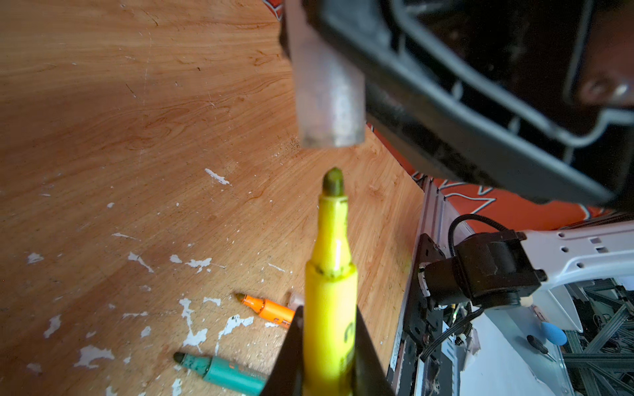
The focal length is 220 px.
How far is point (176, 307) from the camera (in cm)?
18.1
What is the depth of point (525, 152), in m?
0.048
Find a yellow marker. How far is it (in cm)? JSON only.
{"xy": [331, 270], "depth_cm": 5.8}
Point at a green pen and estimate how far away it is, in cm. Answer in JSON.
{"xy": [223, 373], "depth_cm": 17.0}
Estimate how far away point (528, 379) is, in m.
0.440
